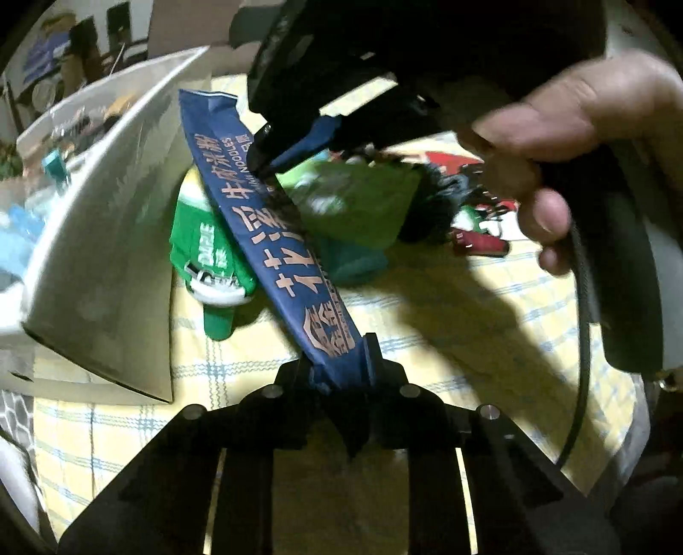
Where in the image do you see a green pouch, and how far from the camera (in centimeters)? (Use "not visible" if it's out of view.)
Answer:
(359, 205), 15.5 centimeters
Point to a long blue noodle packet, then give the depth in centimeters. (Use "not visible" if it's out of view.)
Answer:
(273, 226), 11.9 centimeters
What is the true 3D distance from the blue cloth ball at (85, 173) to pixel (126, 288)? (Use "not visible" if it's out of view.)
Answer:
not visible
